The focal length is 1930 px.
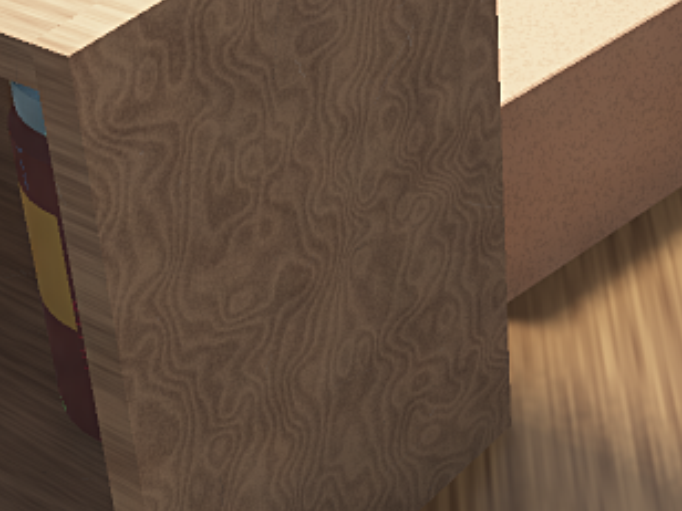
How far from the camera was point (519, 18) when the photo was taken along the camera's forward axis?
66.3cm

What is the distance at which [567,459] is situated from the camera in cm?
59.6

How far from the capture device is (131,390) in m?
0.452

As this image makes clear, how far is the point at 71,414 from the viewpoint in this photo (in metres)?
0.595

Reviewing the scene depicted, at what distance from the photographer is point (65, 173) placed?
42.2 cm

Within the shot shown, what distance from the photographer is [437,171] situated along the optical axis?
0.529 m

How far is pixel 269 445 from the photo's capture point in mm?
506
